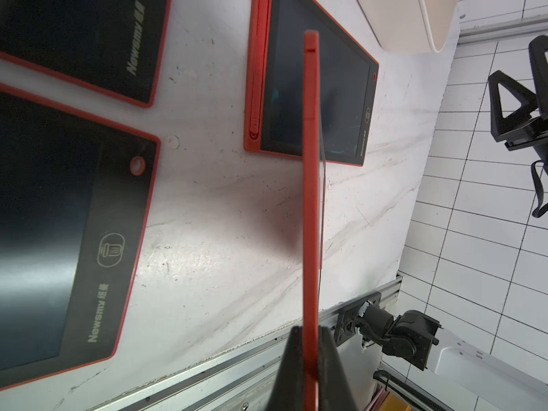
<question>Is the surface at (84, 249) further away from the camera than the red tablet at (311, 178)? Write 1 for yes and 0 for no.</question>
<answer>1</answer>
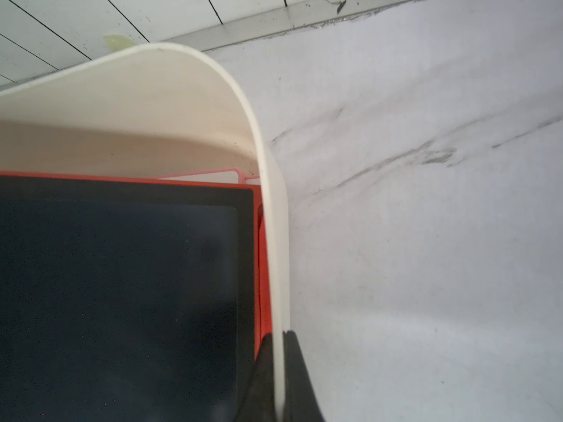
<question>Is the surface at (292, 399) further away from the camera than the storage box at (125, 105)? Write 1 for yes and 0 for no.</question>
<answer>0</answer>
